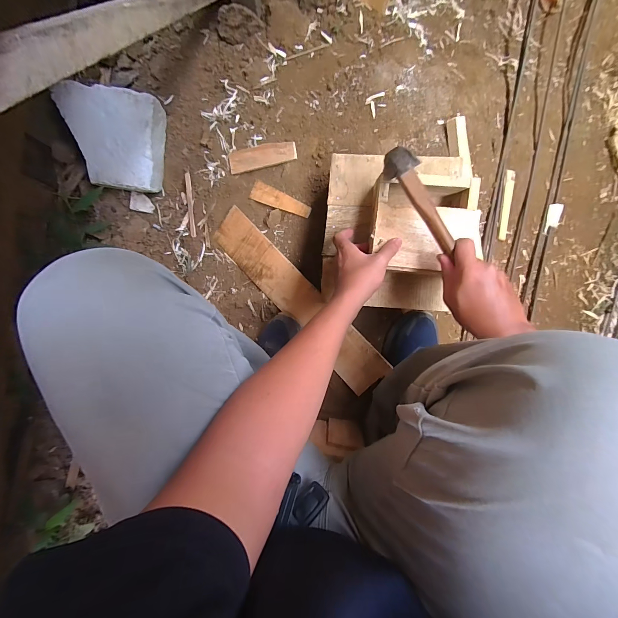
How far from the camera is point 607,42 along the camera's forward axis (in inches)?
28.82

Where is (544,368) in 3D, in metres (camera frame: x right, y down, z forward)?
(0.135, 0.034, 0.169)

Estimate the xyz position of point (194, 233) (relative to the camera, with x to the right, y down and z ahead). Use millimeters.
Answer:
(-266, -175, 686)

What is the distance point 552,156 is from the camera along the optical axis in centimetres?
68.5

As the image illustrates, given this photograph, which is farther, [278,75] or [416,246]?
[278,75]

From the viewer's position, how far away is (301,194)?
64.4cm

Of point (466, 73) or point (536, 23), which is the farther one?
point (536, 23)

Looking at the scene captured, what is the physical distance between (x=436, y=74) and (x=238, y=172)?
45.7cm

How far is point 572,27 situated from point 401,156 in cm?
79.9

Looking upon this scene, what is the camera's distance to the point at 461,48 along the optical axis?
662mm

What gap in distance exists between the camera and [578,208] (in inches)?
27.49

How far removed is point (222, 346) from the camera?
0.286 m

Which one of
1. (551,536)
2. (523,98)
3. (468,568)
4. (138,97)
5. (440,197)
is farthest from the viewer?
(523,98)

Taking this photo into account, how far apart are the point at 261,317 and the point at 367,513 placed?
45.2 centimetres

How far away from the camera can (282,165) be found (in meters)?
0.657

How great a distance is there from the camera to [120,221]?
0.698 m

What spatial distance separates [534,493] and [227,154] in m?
0.747

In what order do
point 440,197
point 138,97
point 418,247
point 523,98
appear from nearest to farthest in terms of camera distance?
point 418,247, point 440,197, point 138,97, point 523,98

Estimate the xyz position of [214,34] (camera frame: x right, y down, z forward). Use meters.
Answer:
(-0.216, -0.624, 0.674)

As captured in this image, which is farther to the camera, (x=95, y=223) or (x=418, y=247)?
(x=95, y=223)

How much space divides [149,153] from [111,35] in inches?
14.50

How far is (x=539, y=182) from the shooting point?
676mm

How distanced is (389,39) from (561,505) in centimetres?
84.0
